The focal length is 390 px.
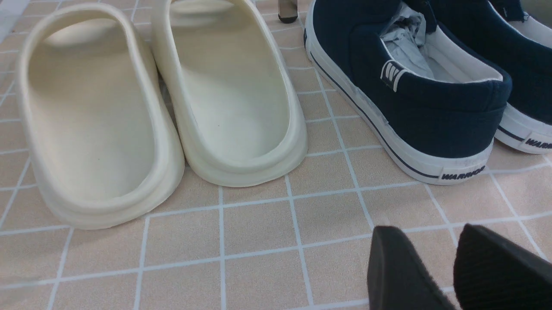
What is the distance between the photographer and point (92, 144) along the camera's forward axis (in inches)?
10.91

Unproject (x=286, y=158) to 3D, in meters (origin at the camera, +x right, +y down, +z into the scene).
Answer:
(0.006, -0.001, 0.265)

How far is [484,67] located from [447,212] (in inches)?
3.86

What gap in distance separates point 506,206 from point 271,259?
0.514ft

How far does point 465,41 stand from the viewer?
0.297m

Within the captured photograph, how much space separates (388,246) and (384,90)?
0.184 meters

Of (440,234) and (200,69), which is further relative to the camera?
(200,69)

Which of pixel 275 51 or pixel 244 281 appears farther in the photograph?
pixel 275 51

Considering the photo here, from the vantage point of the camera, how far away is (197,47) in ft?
1.146

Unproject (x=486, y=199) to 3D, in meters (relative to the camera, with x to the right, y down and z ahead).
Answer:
(0.138, 0.026, 0.258)

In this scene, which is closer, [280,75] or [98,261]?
[98,261]

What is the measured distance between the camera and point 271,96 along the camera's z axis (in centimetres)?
30.6

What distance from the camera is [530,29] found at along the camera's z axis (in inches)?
11.55

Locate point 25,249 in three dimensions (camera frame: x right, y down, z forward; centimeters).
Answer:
(-15.4, 5.5, 23.8)

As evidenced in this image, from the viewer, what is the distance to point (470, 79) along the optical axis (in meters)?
0.270

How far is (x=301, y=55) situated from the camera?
38.6cm

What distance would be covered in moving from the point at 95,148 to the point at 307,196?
0.499 feet

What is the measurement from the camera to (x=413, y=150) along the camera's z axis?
10.23 inches

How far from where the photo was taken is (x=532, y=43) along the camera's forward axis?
247 millimetres

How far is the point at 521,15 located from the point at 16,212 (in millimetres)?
389

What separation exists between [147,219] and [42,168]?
0.229 feet
